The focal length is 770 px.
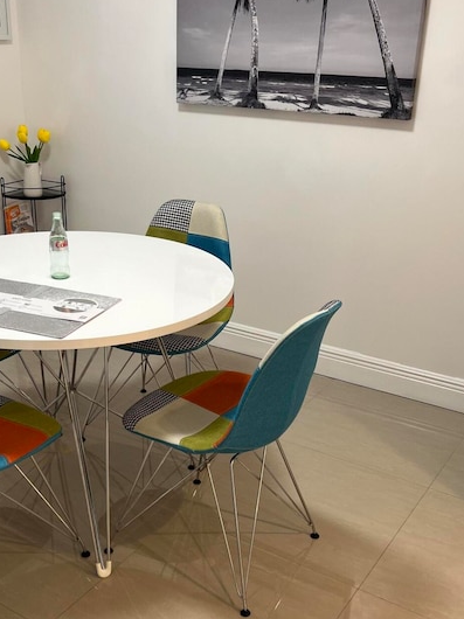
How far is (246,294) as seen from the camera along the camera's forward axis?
12.7 feet

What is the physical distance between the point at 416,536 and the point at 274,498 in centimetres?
50

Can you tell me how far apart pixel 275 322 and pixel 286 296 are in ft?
0.53

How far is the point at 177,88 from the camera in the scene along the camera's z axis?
12.4 ft

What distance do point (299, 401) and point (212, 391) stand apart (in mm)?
358

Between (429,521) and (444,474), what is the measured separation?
34 centimetres

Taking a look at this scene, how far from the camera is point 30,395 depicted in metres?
3.32

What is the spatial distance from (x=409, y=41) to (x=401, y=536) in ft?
6.27

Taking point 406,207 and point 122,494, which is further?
point 406,207

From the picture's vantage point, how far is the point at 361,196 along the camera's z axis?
3.44m

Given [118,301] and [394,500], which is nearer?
[118,301]

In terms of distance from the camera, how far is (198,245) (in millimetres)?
3133

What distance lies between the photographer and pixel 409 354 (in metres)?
3.51

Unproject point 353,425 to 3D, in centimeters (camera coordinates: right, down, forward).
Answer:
(52, 50, 326)

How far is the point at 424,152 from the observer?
3253 mm

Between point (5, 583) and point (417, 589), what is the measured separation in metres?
1.25

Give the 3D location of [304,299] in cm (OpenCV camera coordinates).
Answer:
(35, -4, 372)

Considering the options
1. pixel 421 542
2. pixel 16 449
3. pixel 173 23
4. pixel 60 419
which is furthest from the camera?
pixel 173 23

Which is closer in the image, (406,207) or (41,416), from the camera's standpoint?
(41,416)

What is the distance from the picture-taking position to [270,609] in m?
2.17

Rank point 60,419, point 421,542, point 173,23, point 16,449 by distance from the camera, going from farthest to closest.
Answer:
point 173,23 → point 60,419 → point 421,542 → point 16,449

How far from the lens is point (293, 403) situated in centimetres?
214

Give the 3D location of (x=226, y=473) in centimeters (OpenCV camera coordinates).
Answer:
(-2, 62, 285)
